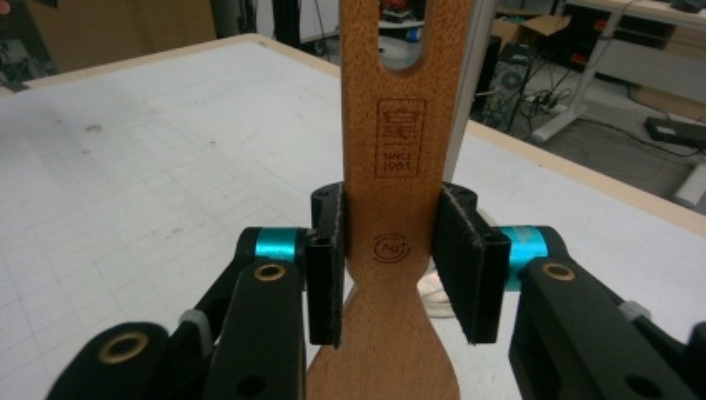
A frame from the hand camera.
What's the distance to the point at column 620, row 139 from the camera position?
Looks like 69.5 inches.
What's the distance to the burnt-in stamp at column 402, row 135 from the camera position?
Looks like 3.3 inches.
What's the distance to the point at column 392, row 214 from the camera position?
Looks like 3.7 inches.
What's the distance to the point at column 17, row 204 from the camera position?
Looks like 13.3 inches.
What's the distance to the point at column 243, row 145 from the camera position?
Looks like 16.8 inches.
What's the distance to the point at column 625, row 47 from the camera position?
Looks like 60.8 inches.
